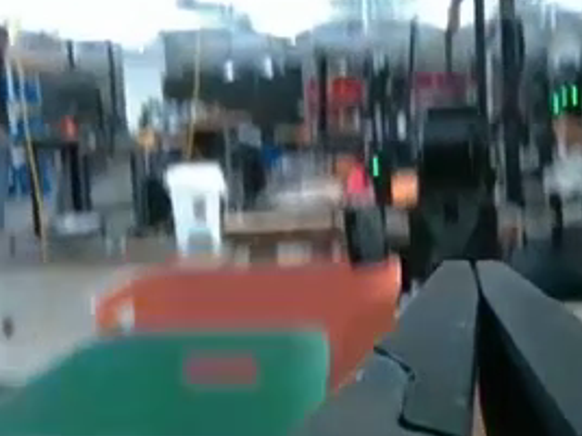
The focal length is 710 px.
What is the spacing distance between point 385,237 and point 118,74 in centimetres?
507.7

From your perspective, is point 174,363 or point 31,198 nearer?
point 174,363

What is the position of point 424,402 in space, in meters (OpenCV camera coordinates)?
(0.012, 0.016, 0.063)

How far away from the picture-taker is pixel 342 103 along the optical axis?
5018 mm

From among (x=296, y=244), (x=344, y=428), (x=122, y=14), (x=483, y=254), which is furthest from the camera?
(x=122, y=14)

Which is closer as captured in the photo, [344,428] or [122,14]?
[344,428]

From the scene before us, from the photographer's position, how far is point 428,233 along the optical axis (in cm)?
57.0

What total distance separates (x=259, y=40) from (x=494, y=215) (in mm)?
4734

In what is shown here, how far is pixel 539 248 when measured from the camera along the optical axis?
590 millimetres

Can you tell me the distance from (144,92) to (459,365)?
5.52m

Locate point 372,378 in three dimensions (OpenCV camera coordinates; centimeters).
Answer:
(0.8, 1.5, 6.9)

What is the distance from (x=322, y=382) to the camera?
1.686ft

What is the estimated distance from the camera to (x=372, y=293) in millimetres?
763

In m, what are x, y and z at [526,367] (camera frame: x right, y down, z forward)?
(0.025, 0.016, 0.071)

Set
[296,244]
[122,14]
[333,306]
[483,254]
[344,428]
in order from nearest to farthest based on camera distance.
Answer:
1. [344,428]
2. [483,254]
3. [333,306]
4. [296,244]
5. [122,14]

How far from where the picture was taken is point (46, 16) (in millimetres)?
5321

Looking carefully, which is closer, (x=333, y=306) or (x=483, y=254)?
(x=483, y=254)

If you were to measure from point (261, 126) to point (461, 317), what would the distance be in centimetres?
518.8

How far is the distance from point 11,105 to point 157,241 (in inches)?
57.06

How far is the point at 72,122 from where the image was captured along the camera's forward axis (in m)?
5.51

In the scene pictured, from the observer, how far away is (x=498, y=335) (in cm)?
8.2

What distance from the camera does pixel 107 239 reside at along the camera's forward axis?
5.77m

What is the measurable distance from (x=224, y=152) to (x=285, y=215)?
3421 millimetres
